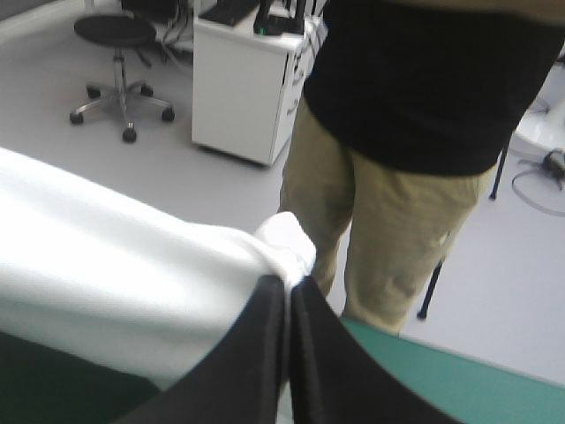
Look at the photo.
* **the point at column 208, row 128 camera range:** 1.89 meters
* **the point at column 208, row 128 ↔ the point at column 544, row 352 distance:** 1.47 meters
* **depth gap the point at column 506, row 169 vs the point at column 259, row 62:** 0.55 meters
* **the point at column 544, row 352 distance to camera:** 1.37 meters
